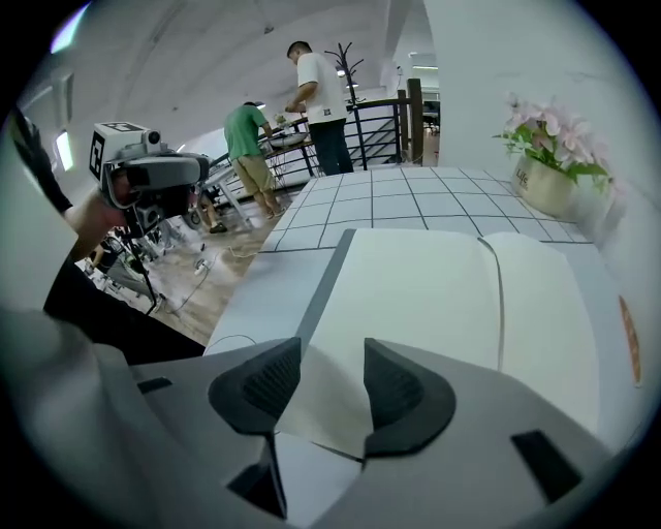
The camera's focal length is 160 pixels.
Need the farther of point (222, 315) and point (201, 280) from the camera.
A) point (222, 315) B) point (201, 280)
B)
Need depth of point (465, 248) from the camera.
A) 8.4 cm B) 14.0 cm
B)
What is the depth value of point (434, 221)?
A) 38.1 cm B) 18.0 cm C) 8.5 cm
B)
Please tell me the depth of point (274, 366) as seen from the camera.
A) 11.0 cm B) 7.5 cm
B)
